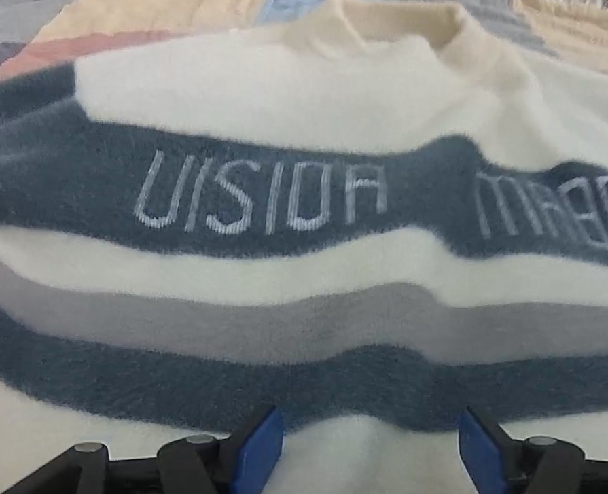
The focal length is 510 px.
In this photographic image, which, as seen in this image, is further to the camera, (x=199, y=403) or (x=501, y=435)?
(x=199, y=403)

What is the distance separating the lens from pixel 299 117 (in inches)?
12.46

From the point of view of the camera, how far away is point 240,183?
271 mm

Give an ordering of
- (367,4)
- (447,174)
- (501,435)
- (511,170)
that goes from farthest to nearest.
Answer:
(367,4)
(511,170)
(447,174)
(501,435)

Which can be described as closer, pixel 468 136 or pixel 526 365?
pixel 526 365

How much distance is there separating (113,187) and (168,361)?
0.11m

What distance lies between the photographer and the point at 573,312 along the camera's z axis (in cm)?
21.6

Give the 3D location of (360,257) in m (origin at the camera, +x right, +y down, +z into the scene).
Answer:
(0.024, 0.005, 0.218)

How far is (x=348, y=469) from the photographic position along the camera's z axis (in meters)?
0.16

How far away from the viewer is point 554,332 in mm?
207

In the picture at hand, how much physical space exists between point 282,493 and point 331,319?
0.07m

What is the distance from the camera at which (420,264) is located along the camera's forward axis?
0.691 ft

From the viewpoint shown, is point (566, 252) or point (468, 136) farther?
point (468, 136)

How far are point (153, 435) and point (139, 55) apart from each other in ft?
0.97

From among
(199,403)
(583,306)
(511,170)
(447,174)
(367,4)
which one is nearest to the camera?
(199,403)

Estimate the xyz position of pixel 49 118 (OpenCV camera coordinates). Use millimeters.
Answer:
(-157, -80, 279)

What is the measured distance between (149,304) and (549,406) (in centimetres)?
17.1

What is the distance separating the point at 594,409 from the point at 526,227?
10.7 cm

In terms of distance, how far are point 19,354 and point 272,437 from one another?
0.402 feet

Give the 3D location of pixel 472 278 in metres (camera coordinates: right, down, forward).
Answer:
(0.076, 0.014, 0.225)

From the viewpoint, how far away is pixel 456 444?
17.0 centimetres

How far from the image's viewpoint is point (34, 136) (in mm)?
268

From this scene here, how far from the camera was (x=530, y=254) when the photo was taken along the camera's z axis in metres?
0.24
